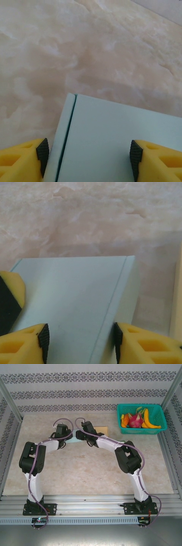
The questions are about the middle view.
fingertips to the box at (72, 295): 2.8 centimeters.
